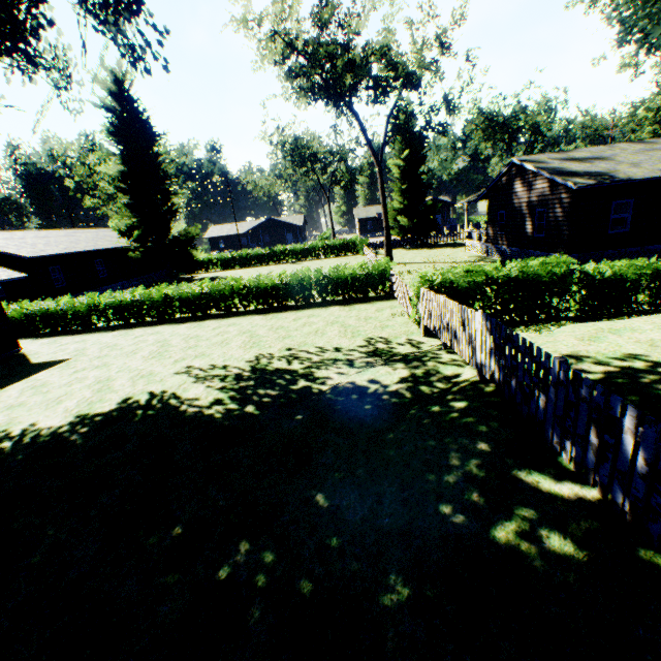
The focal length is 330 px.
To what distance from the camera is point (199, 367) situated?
38.0 feet

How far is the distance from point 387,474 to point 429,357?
4848 mm

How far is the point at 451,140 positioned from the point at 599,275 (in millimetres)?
84372

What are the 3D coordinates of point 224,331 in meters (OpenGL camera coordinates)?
(-5.01, -0.02, -15.63)

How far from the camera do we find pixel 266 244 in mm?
71625

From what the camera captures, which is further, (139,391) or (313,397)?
(139,391)

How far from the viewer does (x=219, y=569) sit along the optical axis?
398cm

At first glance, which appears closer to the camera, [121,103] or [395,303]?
[395,303]

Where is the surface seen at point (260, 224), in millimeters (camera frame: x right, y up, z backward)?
(-13843, 21021, -65625)

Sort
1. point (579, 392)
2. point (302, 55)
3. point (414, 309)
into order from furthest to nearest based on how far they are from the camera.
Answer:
point (302, 55) → point (414, 309) → point (579, 392)

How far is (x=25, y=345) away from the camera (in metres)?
17.6

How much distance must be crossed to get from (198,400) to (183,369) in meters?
2.87

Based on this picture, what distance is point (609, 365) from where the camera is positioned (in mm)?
6141

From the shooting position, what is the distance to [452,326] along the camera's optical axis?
8094 mm

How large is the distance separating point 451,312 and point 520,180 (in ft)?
61.6

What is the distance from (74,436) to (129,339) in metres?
9.11

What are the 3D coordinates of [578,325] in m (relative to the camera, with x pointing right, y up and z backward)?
(6.85, 0.13, -9.12)

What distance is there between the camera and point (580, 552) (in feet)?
10.1

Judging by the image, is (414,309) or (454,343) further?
(414,309)

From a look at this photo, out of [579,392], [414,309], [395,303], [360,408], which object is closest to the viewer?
[579,392]

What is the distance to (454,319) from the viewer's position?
25.8 ft

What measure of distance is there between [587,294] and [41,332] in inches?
1103

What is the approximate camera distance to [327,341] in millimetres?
12539
